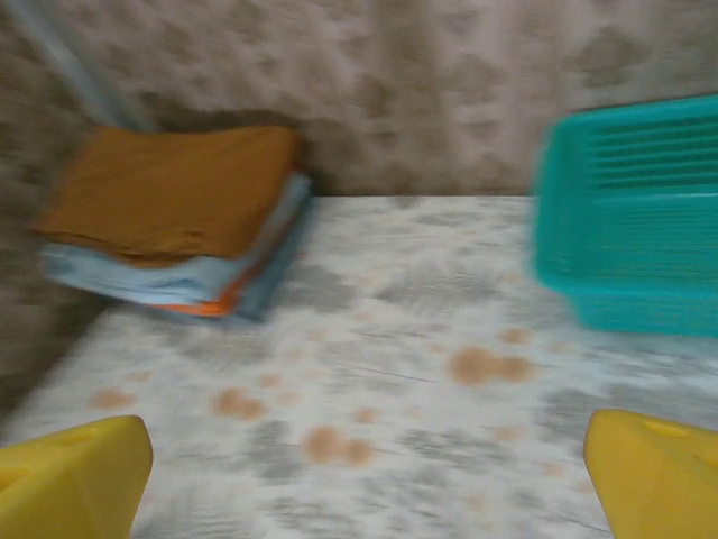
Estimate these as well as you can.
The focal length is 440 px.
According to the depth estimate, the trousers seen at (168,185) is 63 centimeters from the camera.
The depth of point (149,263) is 59 centimeters.
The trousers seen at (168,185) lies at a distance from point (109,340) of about 27 centimeters.
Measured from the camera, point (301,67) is 60 centimeters away.
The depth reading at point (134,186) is 65 centimeters.
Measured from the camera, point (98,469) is 8 centimeters away.
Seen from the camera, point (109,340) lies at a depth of 69 centimeters.
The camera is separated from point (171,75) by 69 centimeters.
